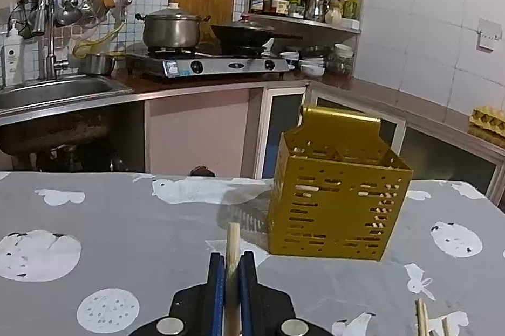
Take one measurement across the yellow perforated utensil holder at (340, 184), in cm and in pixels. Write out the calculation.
Actual span: about 18.3 cm
Opposite edges: (329, 257), (354, 112)
Span in pixels = sqrt((354 - 329)^2 + (257 - 112)^2) = 147 px
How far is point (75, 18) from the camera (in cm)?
118.9
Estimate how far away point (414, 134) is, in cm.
129.7
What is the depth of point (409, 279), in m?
0.360
